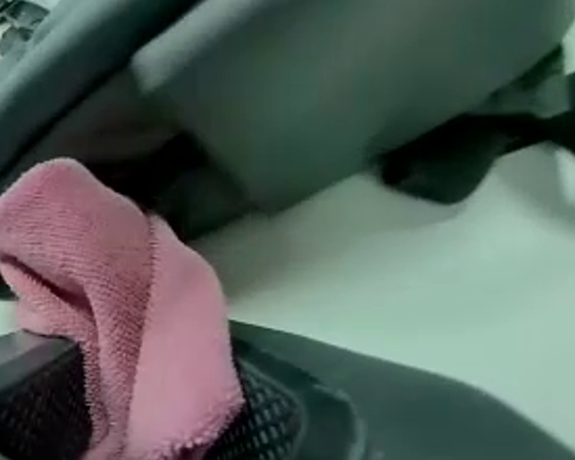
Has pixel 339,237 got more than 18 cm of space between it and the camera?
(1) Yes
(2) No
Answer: 2
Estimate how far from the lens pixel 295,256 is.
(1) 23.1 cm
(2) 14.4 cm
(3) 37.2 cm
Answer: 2
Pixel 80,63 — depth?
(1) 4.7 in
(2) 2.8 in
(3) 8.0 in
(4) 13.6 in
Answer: 2
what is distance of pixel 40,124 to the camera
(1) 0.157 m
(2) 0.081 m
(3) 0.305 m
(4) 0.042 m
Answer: 2
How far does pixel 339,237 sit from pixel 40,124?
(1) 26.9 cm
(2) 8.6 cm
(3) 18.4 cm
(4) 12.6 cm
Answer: 4
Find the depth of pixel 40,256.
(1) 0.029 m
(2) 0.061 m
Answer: 2
